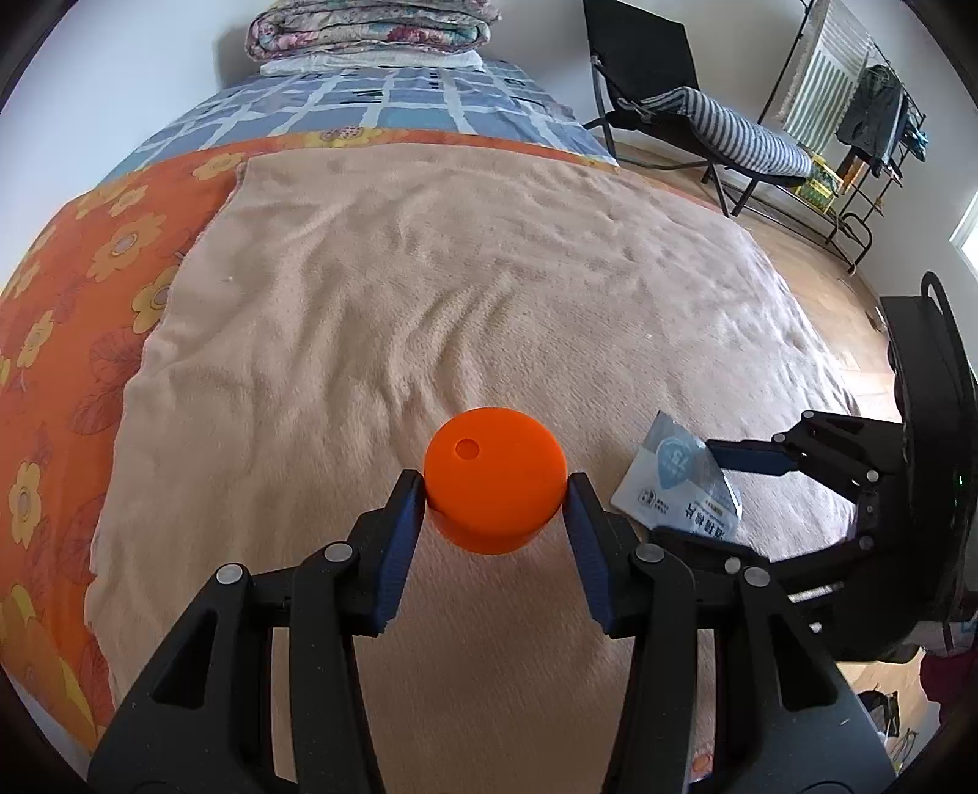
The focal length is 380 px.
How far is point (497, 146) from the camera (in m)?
0.40
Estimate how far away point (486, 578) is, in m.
0.14
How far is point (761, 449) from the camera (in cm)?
16.0
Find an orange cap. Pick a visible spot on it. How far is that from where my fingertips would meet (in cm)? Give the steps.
Where the fingertips would meet: at (490, 484), depth ≈ 13.1 cm
Orange cap: at (494, 480), depth ≈ 11.0 cm
Ahead = object depth − fingertip depth = 11.0 − 13.1 = -2.1 cm
Right of the fingertips ≈ 0.1 cm
Down from the fingertips ≈ -0.7 cm
Distance = √(ahead² + right² + down²) = √((-2.1)² + 0.1² + (-0.7)²) = 2.2 cm
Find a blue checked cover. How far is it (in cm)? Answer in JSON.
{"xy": [390, 98], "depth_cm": 55.6}
